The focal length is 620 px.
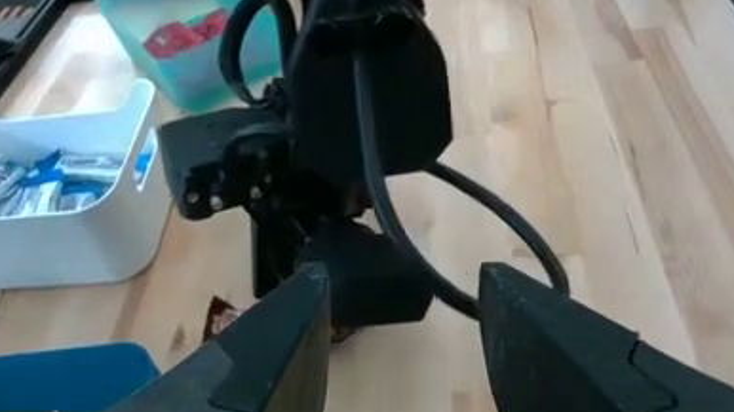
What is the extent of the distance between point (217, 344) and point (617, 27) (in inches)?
22.59

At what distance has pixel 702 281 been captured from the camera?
37.3cm

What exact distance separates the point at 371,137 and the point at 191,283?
253 millimetres

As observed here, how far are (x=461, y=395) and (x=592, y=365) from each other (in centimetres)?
29.2

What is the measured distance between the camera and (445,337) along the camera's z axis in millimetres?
371

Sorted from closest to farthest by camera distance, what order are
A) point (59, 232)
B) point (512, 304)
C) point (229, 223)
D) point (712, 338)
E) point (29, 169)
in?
point (512, 304)
point (712, 338)
point (59, 232)
point (229, 223)
point (29, 169)

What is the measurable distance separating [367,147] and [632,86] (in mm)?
364

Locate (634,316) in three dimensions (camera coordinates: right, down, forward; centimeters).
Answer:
(15.5, 6.4, 36.5)

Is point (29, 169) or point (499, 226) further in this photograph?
point (29, 169)

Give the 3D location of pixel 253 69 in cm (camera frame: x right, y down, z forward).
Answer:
(-10.5, -12.7, 56.4)

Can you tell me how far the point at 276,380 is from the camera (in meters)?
0.066

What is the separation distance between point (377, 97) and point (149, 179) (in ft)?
0.884

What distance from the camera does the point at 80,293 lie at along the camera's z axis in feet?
1.412

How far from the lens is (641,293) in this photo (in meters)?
0.374

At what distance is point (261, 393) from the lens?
0.063 m

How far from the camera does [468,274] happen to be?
40.0cm

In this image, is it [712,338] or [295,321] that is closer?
[295,321]

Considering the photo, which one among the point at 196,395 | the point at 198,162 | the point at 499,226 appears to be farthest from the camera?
the point at 499,226

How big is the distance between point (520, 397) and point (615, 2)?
587 mm

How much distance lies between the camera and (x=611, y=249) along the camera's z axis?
398 millimetres

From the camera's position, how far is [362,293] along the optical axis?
0.874ft

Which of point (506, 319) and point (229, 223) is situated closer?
point (506, 319)

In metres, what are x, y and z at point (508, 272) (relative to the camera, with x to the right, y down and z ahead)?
(0.023, 0.011, 0.101)
